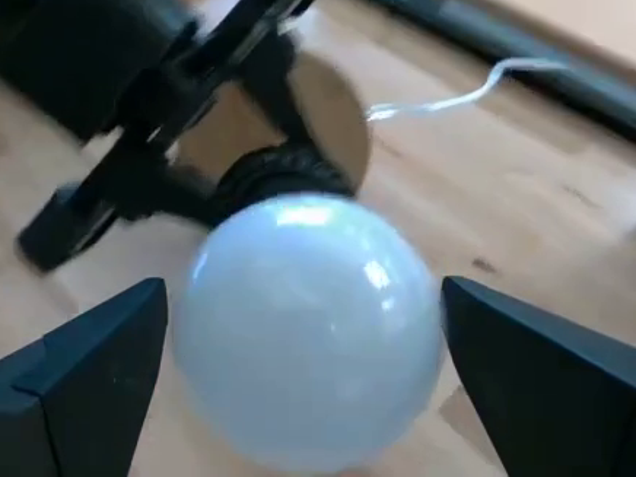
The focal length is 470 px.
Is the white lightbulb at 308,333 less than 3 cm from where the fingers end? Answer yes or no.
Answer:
yes
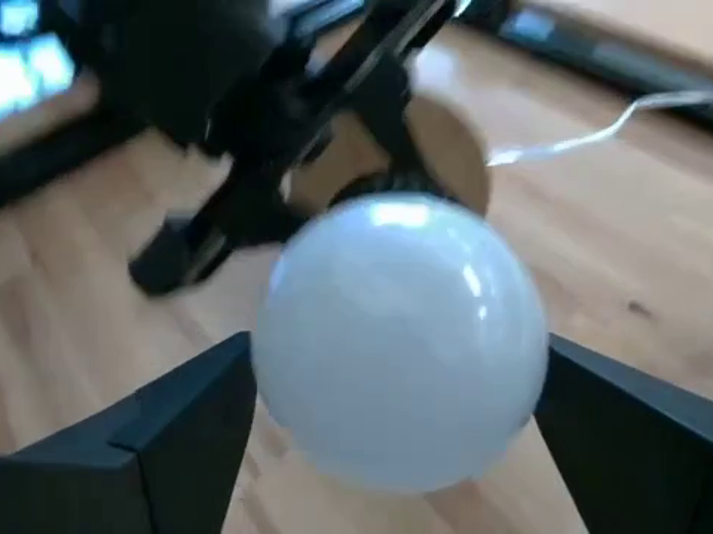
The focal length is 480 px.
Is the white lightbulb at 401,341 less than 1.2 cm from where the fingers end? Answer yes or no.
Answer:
no
